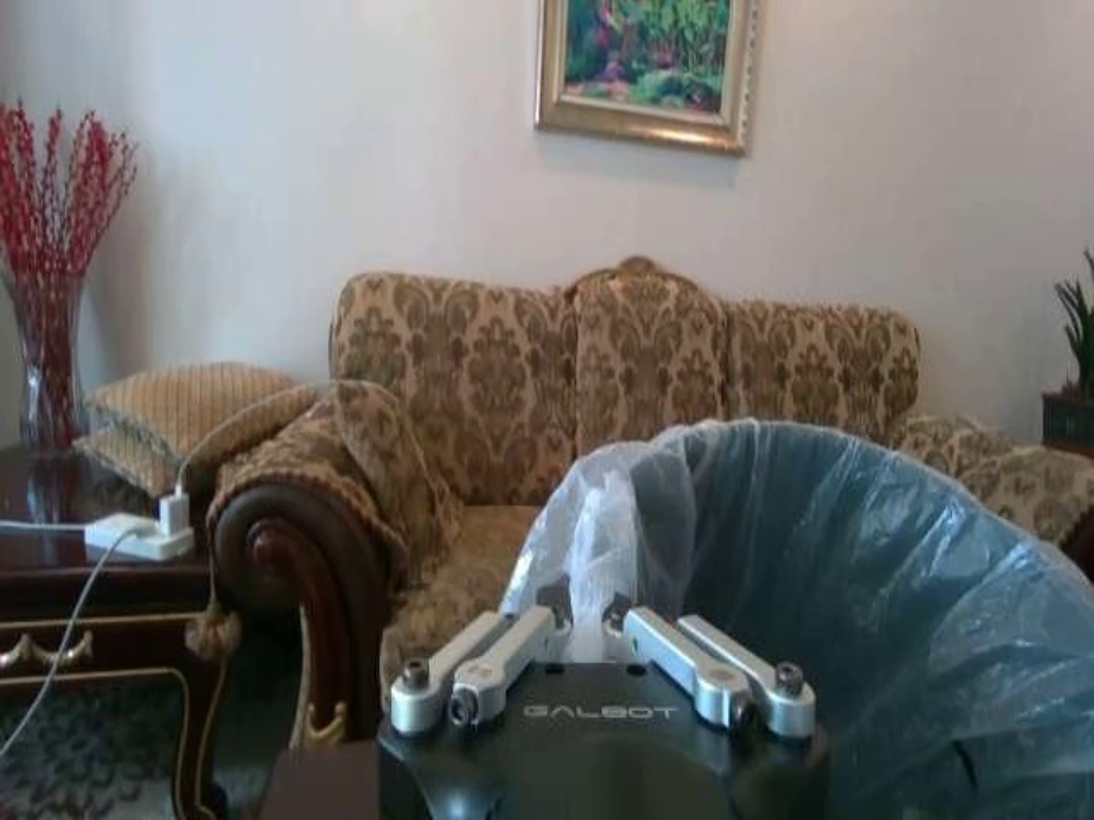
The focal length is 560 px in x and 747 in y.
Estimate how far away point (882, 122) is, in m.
2.225
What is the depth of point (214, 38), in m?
1.758
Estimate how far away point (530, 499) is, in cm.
172.2
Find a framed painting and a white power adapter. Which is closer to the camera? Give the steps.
Framed painting: at (633, 69), depth ≈ 200.2 cm
White power adapter: at (164, 538), depth ≈ 115.4 cm
Depths: 115.4 < 200.2
Answer: white power adapter
